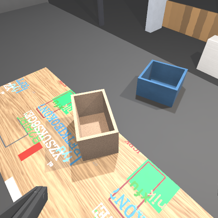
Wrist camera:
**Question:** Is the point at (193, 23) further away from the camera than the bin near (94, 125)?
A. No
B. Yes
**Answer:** B

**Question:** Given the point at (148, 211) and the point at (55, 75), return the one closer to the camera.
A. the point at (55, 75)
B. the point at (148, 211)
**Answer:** B

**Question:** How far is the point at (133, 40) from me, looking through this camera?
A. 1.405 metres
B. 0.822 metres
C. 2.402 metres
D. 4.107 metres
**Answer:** C

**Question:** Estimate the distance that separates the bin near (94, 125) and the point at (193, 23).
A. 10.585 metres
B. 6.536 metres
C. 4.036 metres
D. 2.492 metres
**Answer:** D

